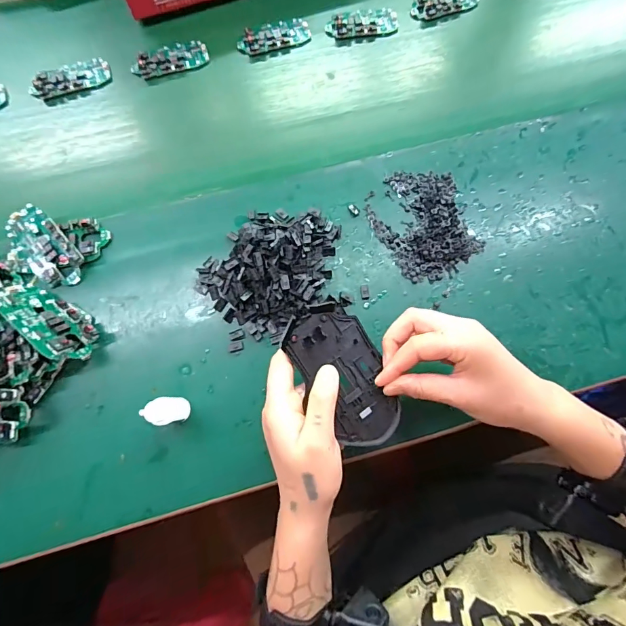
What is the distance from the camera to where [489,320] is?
1.232ft

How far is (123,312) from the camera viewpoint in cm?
38.5

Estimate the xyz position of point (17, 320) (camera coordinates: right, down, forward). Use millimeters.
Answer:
(-262, 4, 348)

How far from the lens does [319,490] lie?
286mm

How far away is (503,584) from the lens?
0.31 metres

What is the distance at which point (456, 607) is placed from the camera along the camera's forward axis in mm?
287

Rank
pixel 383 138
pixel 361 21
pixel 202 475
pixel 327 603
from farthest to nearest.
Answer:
pixel 361 21 → pixel 383 138 → pixel 202 475 → pixel 327 603

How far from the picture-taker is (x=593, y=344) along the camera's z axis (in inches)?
14.31

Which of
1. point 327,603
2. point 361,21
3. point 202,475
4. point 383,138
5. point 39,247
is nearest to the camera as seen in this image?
point 327,603

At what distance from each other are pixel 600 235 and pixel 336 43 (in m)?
0.41

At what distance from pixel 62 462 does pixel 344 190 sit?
0.38 m

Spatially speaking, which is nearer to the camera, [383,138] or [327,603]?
[327,603]

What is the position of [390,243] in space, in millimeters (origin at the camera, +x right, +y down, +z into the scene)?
(83, -75, 395)

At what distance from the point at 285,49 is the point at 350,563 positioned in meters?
0.63

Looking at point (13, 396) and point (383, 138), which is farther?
point (383, 138)

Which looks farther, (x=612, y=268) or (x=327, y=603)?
(x=612, y=268)

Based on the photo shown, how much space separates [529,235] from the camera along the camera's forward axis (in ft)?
1.29

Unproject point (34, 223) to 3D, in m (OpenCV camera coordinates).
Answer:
(-0.287, -0.095, 0.394)

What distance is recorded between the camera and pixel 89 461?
1.185 ft

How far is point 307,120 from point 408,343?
31.2cm

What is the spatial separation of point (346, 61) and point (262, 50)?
4.40 inches

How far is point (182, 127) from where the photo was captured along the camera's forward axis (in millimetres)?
447

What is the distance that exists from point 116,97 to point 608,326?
2.042 ft
